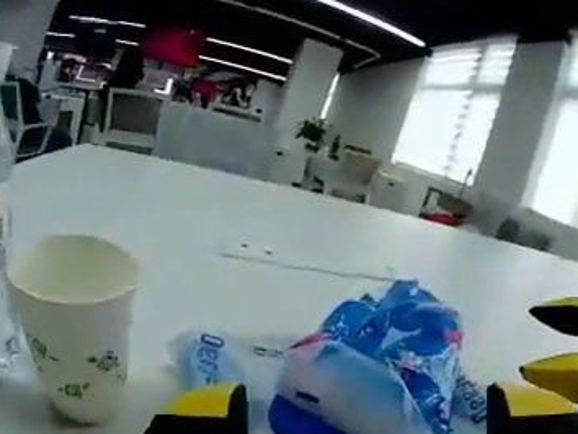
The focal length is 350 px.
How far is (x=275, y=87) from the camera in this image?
535.2cm

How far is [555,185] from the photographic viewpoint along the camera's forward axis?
85.13 inches

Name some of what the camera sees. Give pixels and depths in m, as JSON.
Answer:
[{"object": "white tabletop", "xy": [235, 222], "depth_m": 0.562}, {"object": "crumpled blue-and-white plastic packet", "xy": [379, 366], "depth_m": 0.166}]

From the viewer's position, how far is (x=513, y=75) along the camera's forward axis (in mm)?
2709

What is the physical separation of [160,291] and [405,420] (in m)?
0.239

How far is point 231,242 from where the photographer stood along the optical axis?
0.470 metres

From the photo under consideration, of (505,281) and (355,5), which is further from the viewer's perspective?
(355,5)

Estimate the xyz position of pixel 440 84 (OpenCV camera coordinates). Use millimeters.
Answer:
(1870, -1761, 3928)

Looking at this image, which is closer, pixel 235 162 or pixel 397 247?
pixel 397 247

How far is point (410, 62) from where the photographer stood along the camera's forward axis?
455.0 cm

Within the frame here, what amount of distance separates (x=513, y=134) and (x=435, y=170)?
3.746ft

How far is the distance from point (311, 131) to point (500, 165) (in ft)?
6.731

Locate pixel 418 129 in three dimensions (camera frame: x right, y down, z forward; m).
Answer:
(1.644, -1.155, 4.160)

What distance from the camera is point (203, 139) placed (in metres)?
1.239

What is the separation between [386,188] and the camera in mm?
3390

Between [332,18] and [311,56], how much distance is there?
79.3cm

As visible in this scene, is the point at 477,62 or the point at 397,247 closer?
the point at 397,247

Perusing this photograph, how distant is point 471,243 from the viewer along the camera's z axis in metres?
0.927
